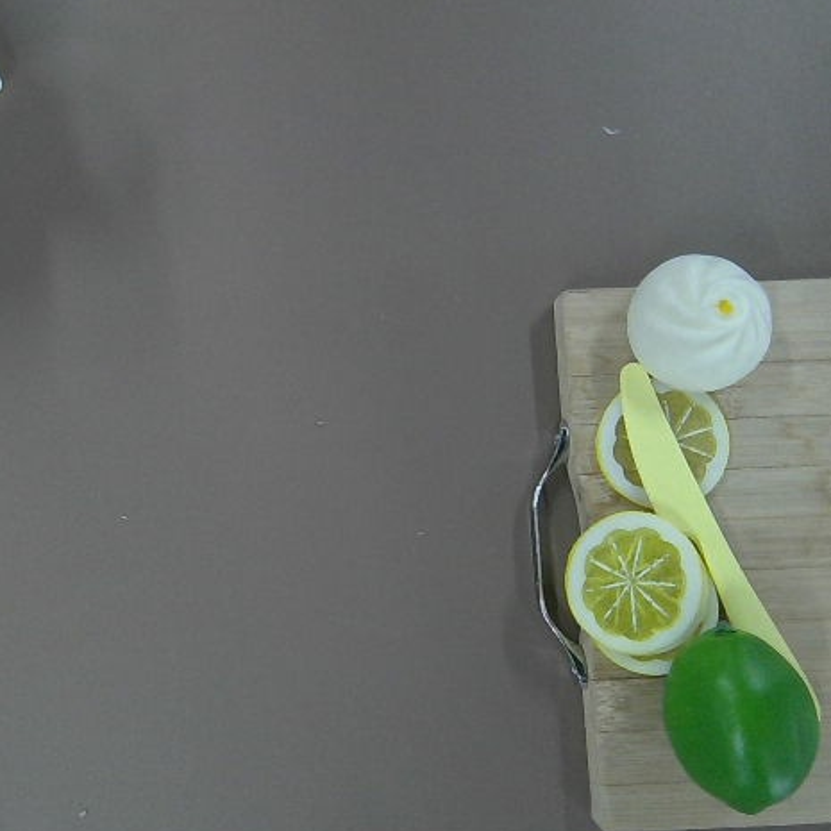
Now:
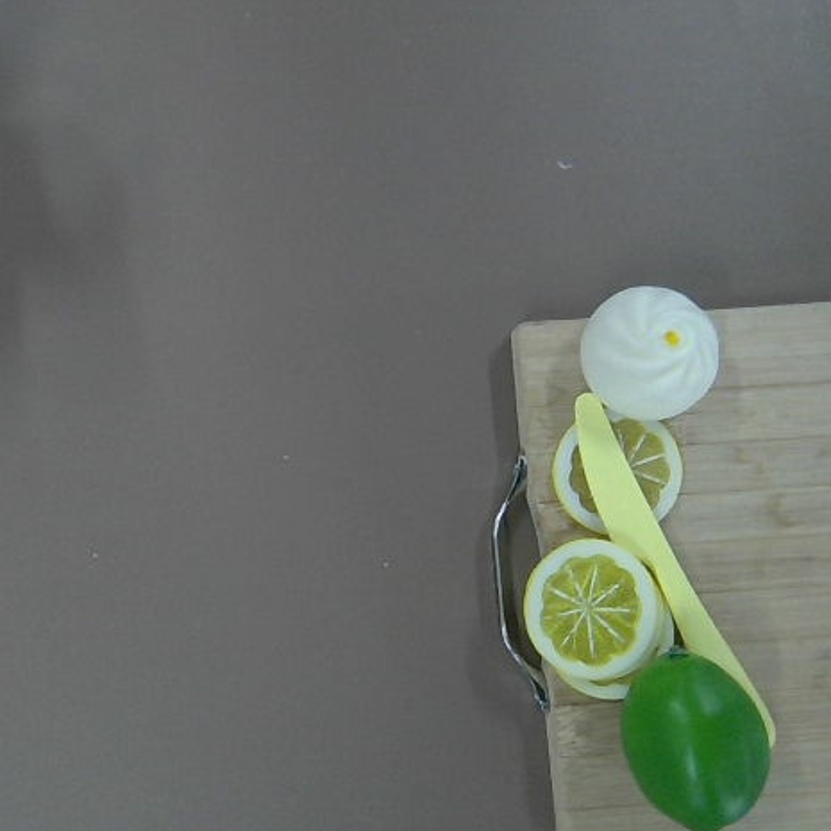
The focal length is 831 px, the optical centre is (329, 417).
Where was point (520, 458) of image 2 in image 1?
[562, 428]
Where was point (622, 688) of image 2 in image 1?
[665, 664]
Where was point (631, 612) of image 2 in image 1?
[676, 586]
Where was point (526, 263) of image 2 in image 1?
[570, 229]
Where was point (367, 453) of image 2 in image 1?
[403, 421]
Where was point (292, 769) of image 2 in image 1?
[322, 741]
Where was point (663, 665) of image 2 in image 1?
[710, 640]
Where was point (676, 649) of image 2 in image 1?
[723, 625]
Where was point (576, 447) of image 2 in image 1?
[620, 418]
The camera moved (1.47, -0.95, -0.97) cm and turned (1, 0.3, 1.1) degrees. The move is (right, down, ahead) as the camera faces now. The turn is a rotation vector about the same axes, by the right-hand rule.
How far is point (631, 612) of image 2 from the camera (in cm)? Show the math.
In image 1: (676, 586)
Lens distortion: small
Without the rotation = (676, 586) rotated by (-1, -0.3, -1.1) degrees = (675, 594)
Parallax in x = 675 - 631 = 44 px
Pixels from centre = 675 - 329 = 346 px
Depth = (focal length · move right - pixels from centre · move ahead) / parallax = (831 · 1.47 - 346 · (-0.97)) / 44 = (1221.57 - (-335.62)) / 44 = 1557.19 / 44 = 35.4 cm
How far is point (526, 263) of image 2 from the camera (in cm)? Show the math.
In image 1: (570, 229)
Lens distortion: small
Without the rotation = (570, 229) rotated by (-1, -0.3, -1.1) degrees = (561, 240)
Parallax in x = 561 - 526 = 35 px
Pixels from centre = 561 - 329 = 232 px
Depth = (focal length · move right - pixels from centre · move ahead) / parallax = (831 · 1.47 - 232 · (-0.97)) / 35 = (1221.57 - (-225.04)) / 35 = 1446.61 / 35 = 41.3 cm
